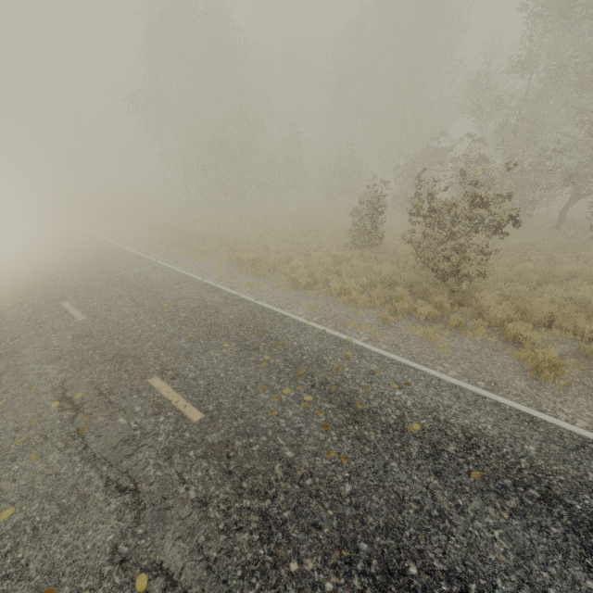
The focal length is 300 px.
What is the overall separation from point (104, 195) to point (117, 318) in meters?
26.6

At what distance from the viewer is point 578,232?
14.5m

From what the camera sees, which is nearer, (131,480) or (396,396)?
(131,480)

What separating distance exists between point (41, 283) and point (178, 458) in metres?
8.91

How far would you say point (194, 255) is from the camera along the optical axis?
12883mm

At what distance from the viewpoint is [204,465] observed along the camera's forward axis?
4008 mm

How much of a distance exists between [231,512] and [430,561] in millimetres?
2200

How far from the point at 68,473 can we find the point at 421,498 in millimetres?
4573

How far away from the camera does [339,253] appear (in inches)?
472

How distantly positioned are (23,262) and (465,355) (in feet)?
50.0

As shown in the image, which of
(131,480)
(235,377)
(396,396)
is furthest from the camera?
(235,377)

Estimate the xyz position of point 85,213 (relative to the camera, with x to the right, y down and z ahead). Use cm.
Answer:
(-1539, -605, 2164)

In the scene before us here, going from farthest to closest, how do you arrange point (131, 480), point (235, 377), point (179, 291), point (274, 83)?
point (274, 83) → point (179, 291) → point (235, 377) → point (131, 480)

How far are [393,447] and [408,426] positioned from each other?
1.64ft

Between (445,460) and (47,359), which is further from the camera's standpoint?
(47,359)

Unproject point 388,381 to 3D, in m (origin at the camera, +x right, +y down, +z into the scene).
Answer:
(1.73, 1.59, 5.57)

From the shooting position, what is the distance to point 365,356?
20.7 ft

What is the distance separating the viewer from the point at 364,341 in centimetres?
704

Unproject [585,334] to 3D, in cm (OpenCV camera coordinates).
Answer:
(704, 92, 723)

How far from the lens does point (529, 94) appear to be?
13945 millimetres

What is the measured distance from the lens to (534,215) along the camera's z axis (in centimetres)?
1938

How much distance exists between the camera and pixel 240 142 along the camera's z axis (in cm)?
2292

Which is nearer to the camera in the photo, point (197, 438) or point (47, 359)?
point (197, 438)
